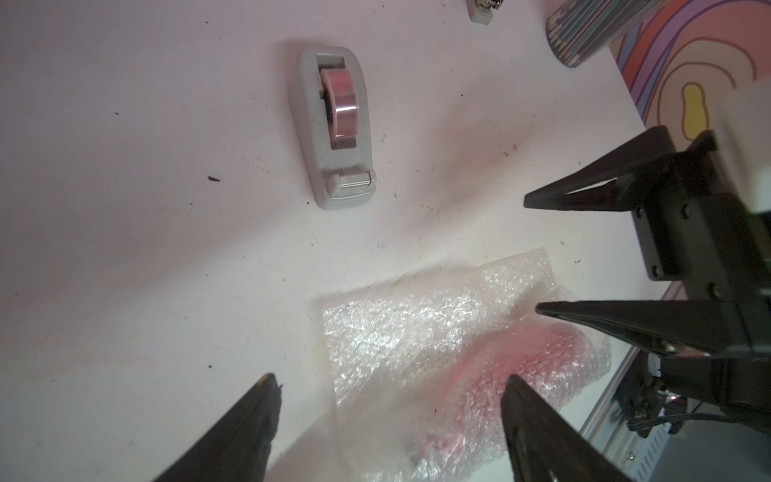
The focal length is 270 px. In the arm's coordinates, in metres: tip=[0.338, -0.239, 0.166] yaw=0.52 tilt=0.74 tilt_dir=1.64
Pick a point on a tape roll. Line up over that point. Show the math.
Tape roll: at (341, 99)
Going straight down, the gripper lands at: (321, 331)
Gap right in the image ≈ -0.003 m
Gap up in the image ≈ 0.162 m
Image right, in the arm's axes = (cos(yaw), sin(yaw)) = (cos(0.52), sin(0.52)) = (0.868, 0.497)
Image up, in the arm's axes = (-sin(yaw), cos(yaw)) = (-0.497, 0.868)
Move = gap right * image right + gap up * image up = -0.003 * (0.868, 0.497) + 0.162 * (-0.497, 0.868) = (-0.083, 0.139) m
New position = tip + move = (0.338, -0.239) + (-0.083, 0.139) = (0.255, -0.100) m
Length of the move = sqrt((-0.083)^2 + 0.139^2) = 0.162 m
Already lined up (within 0.02 m)? 0.162 >= 0.02, so no
